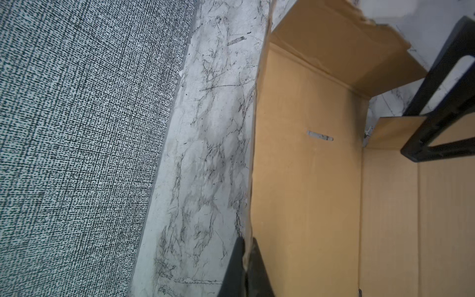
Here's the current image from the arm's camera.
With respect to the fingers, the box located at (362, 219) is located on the right.
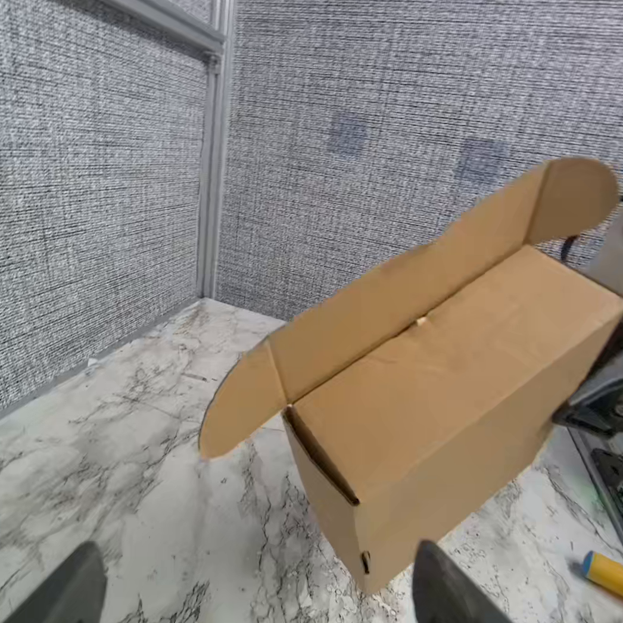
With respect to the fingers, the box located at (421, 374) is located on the right.
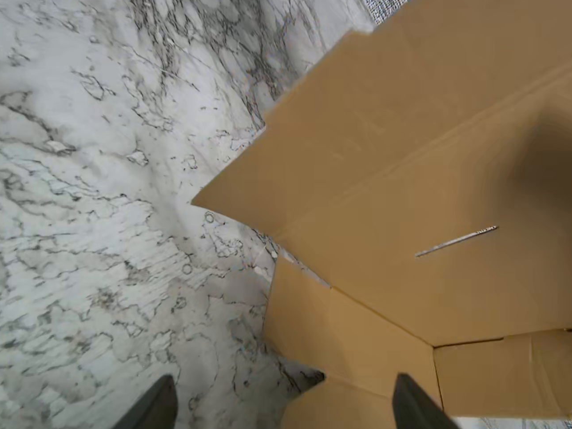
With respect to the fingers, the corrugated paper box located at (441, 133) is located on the right.
